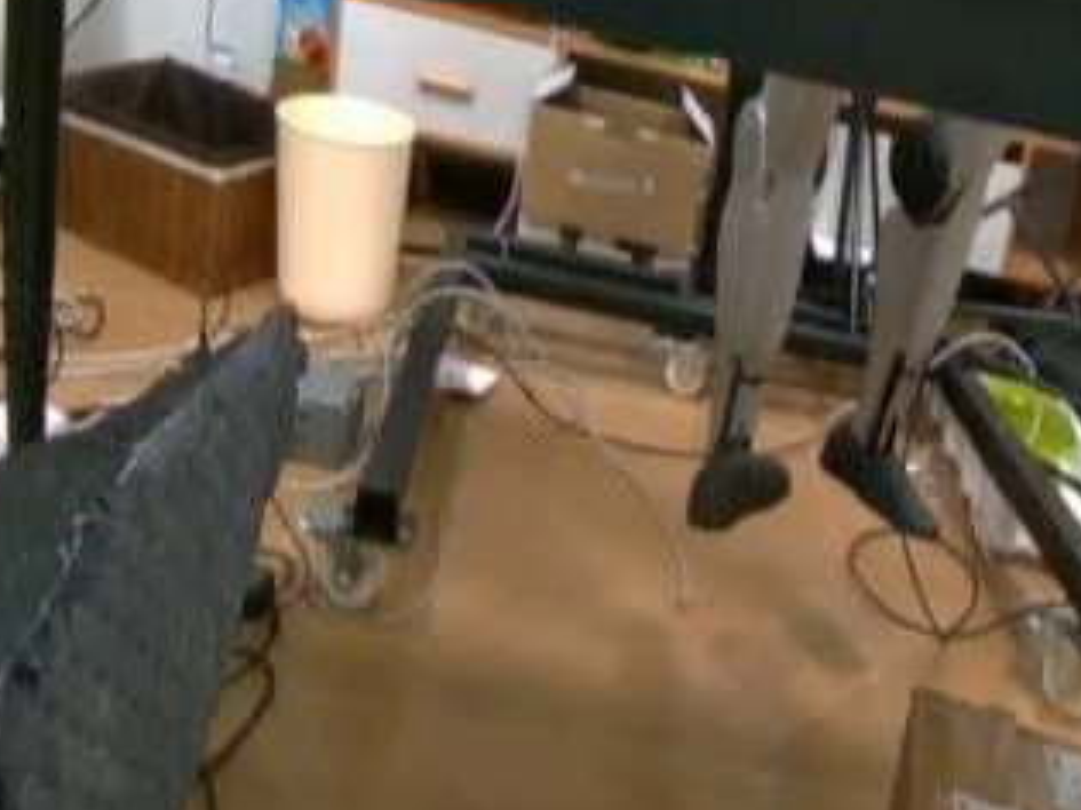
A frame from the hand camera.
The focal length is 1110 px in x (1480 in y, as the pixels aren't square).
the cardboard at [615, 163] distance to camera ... 2.16 m
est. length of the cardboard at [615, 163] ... 0.34 m
